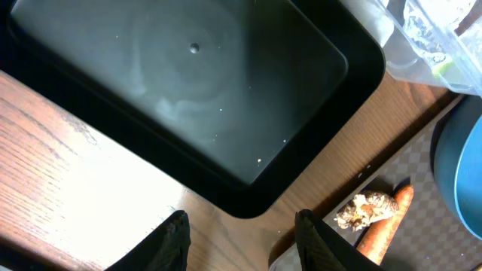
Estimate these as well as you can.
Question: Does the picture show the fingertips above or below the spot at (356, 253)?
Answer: Above

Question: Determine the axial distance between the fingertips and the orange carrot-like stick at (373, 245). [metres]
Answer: 0.120 metres

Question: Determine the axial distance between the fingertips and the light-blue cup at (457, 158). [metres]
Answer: 0.124 metres

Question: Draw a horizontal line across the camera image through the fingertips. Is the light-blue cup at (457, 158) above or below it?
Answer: Above

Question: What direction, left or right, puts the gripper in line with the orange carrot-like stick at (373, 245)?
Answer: Right

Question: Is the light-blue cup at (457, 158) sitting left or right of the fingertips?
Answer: Right

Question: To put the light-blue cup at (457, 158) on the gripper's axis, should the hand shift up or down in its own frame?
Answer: Down

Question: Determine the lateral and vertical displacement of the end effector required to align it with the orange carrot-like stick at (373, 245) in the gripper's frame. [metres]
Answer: Right: 0.148 metres, then down: 0.157 metres

